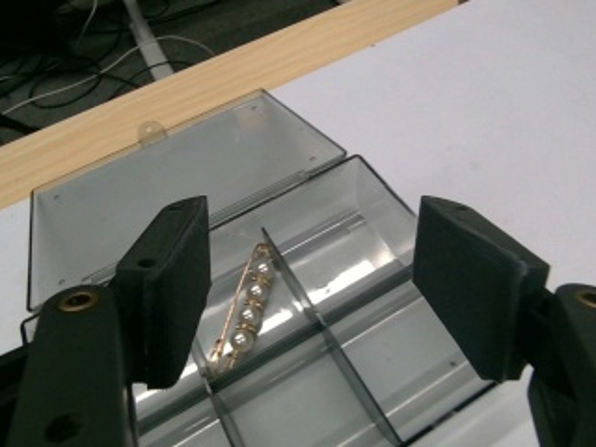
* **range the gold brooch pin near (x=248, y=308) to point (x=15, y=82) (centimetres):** 179.7
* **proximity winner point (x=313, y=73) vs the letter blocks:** Not found
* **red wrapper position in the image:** Red wrapper not visible
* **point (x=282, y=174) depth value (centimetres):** 23.4
